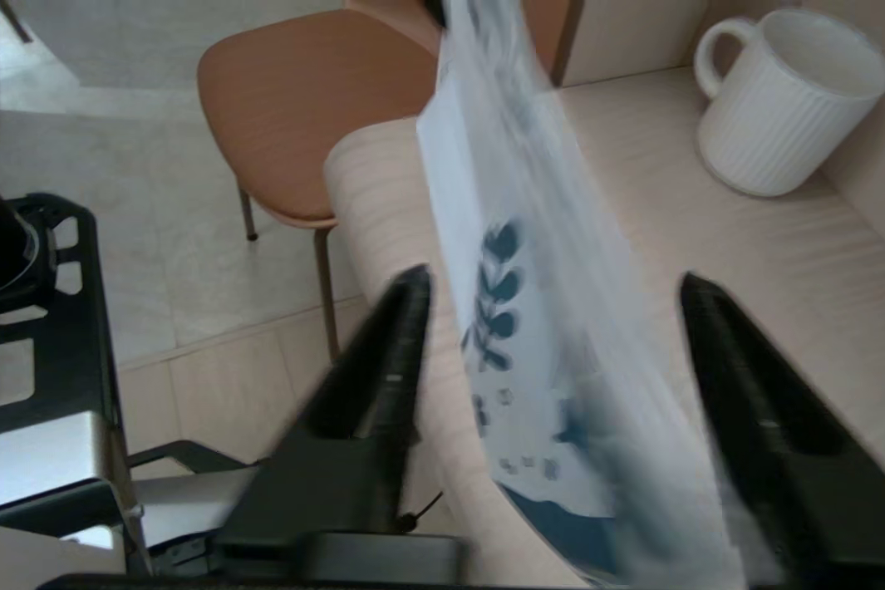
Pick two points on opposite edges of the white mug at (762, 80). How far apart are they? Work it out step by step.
Actual size ≈ 12.3 cm
Edges: (708, 31), (835, 147)
Size in pixels = √((835 - 708)² + (147 - 31)²) = 172 px
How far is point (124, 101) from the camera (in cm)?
135.9
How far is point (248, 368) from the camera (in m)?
1.04
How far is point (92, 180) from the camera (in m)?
1.23
